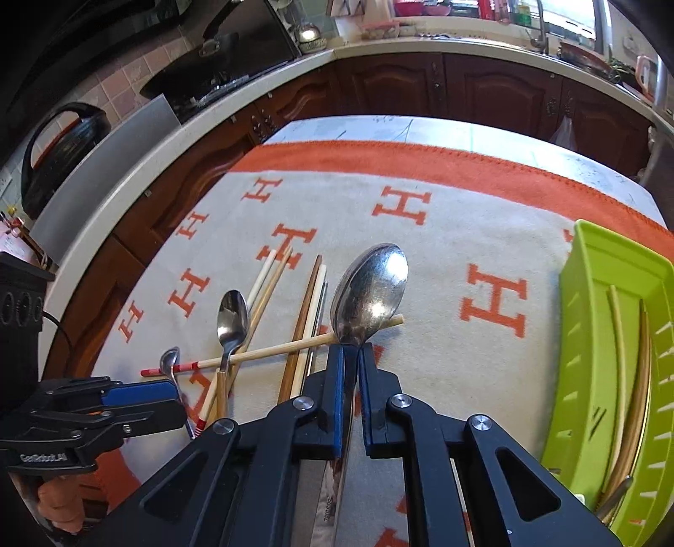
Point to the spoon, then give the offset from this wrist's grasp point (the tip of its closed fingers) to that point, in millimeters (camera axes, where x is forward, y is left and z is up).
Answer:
(370, 294), offset (1, -10, 34)

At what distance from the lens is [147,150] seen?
312 mm

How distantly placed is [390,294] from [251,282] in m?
0.120

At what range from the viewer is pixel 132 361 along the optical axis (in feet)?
0.613

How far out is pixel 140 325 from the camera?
21.0cm

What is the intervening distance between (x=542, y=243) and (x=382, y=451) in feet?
0.613

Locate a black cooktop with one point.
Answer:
(219, 80)

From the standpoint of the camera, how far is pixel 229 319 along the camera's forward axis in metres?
0.165

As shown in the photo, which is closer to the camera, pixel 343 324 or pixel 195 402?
pixel 343 324

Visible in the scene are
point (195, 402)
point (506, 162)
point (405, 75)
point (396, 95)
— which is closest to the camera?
point (195, 402)

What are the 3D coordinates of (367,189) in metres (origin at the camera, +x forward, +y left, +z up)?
(0.229, -0.017, 0.094)

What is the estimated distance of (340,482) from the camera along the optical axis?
10.9 cm

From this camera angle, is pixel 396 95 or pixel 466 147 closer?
pixel 466 147

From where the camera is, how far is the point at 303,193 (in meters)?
0.249

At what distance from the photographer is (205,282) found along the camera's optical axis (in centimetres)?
21.4

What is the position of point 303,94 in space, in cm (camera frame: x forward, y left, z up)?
(55.9, 12.6, 54.1)

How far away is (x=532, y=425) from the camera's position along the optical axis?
0.328 feet

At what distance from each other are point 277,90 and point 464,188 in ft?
1.812

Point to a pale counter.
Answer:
(421,41)

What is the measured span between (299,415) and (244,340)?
0.109 meters
